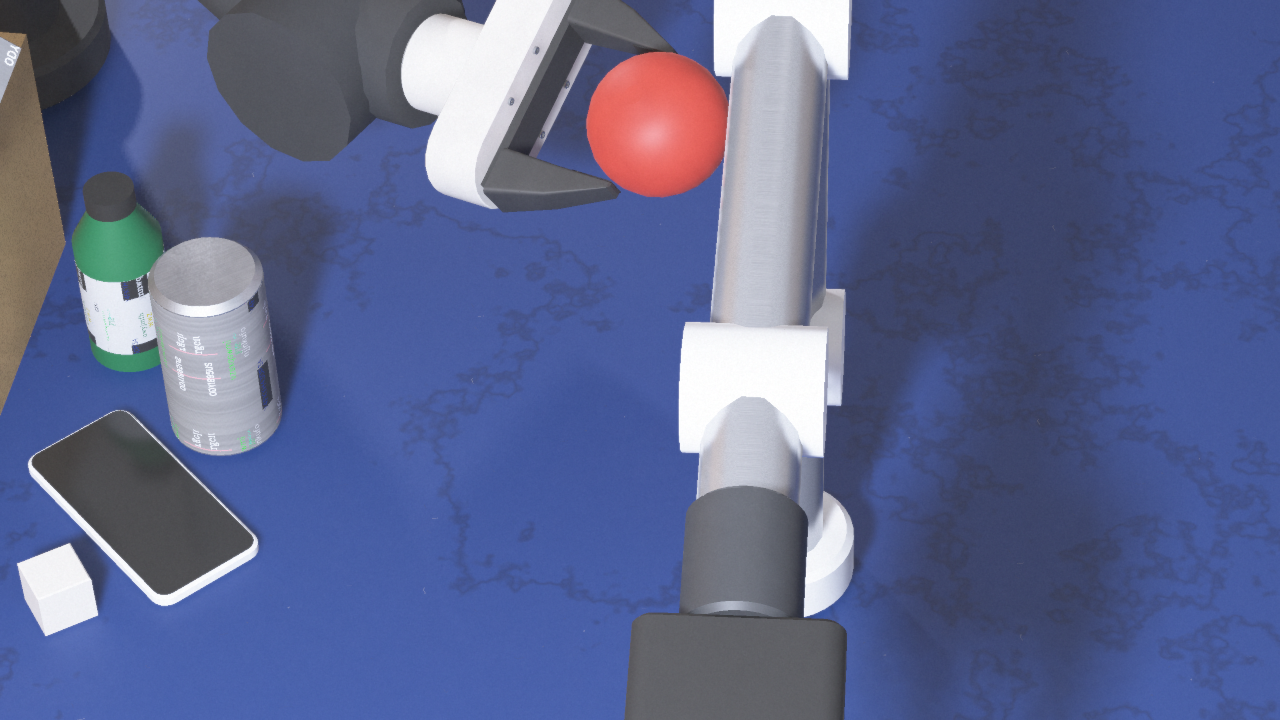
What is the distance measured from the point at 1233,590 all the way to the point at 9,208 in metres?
0.75

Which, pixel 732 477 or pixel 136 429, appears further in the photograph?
pixel 136 429

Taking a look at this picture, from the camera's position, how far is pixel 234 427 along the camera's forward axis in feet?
7.23

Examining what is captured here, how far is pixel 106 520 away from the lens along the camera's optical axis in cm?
217.8

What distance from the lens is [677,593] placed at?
213.6 cm

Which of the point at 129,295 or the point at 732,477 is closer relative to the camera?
the point at 732,477

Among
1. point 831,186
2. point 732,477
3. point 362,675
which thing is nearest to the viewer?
point 732,477

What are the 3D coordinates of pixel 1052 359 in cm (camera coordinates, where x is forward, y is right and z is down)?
(226.0, 24.7, 0.0)

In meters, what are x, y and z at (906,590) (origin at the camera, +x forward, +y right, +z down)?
(2.132, 0.151, 0.130)

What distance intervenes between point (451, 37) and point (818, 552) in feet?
1.23

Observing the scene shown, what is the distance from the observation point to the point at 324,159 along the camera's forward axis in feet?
7.41

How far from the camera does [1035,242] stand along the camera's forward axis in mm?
2333

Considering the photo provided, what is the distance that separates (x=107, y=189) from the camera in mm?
2206

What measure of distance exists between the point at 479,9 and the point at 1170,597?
2.200ft

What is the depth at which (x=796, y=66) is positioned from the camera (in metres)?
1.88

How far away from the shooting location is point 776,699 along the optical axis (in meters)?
1.67

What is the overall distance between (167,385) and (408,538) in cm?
17.0
